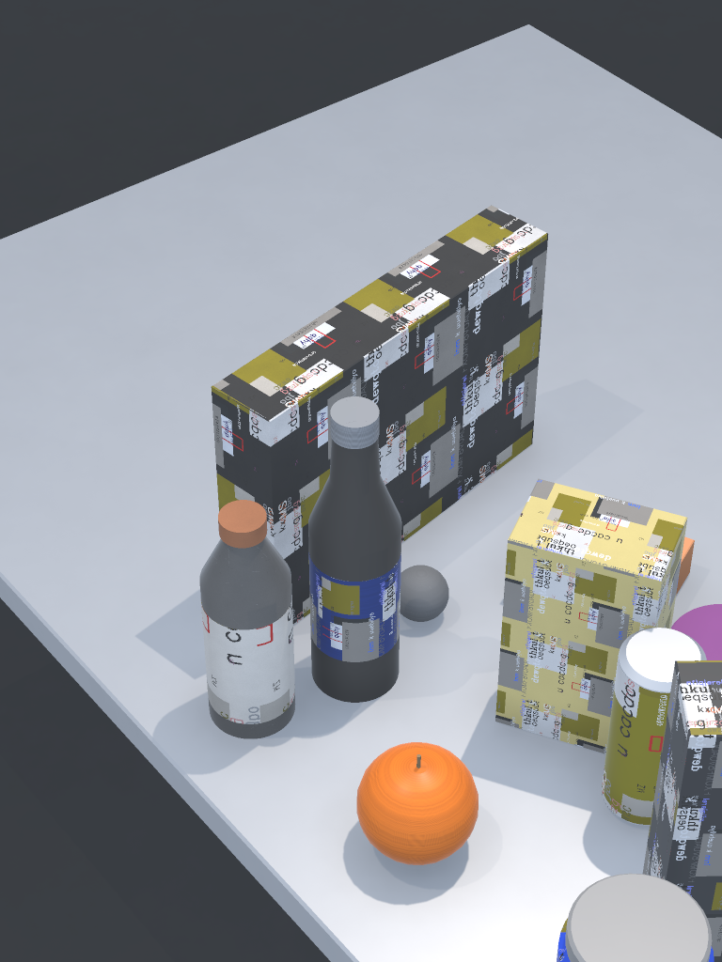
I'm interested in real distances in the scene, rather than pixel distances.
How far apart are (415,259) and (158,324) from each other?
0.341 m

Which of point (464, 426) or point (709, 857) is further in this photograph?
point (464, 426)

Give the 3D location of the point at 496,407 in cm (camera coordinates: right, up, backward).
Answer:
(10.0, 5.5, -148.9)

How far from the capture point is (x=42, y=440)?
61.54 inches

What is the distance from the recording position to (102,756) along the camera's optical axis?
2183 mm

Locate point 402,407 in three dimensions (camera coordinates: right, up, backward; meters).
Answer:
(0.029, 0.051, -1.387)

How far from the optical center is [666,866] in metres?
1.125

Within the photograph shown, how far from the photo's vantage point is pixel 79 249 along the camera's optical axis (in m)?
1.752

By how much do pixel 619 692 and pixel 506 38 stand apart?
0.989 metres

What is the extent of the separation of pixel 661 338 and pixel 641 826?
0.510 metres

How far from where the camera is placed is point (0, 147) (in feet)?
10.124

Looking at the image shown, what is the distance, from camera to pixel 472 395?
145.3 centimetres

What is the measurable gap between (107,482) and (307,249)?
1.105 ft

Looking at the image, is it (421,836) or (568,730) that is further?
(568,730)

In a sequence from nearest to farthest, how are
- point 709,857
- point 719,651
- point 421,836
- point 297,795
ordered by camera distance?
1. point 709,857
2. point 421,836
3. point 297,795
4. point 719,651

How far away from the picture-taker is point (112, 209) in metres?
1.799

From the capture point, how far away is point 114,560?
1463 mm
